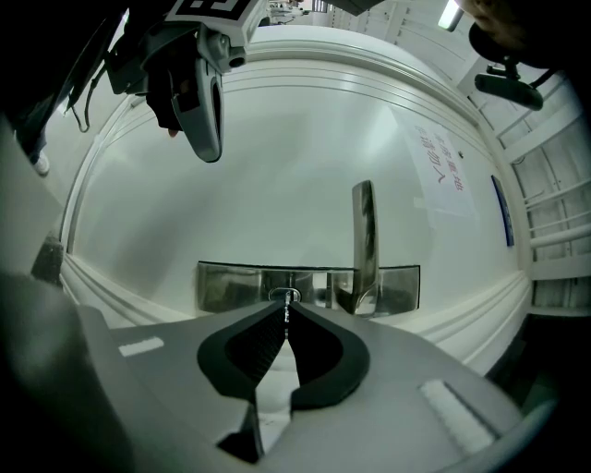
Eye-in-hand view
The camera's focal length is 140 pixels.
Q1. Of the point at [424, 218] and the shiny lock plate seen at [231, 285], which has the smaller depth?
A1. the shiny lock plate seen at [231, 285]

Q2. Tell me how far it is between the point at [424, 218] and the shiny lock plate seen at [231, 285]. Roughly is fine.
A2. approximately 32 centimeters

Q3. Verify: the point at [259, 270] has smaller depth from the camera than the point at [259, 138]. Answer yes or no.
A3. yes

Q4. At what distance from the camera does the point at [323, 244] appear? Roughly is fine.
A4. approximately 18 centimeters

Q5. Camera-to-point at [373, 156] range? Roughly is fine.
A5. approximately 21 centimeters

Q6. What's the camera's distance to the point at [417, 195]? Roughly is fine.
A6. approximately 20 centimeters

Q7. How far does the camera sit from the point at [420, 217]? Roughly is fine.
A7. approximately 19 centimeters

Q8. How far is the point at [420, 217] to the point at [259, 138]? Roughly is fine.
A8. approximately 31 centimeters

